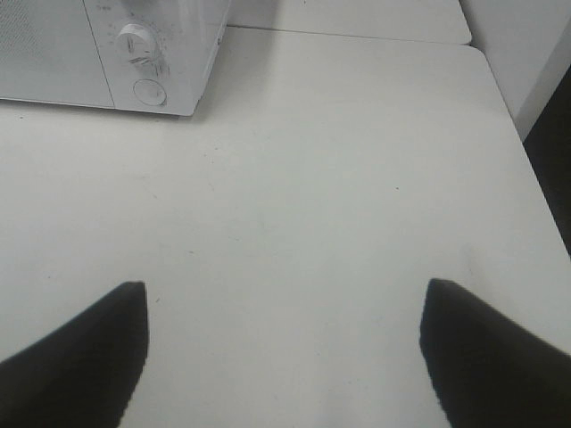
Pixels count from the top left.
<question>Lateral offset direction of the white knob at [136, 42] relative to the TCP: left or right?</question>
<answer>left</answer>
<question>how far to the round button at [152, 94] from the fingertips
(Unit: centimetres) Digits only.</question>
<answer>43.7</answer>
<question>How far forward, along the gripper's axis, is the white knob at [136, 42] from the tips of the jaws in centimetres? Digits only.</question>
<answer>36.5</answer>
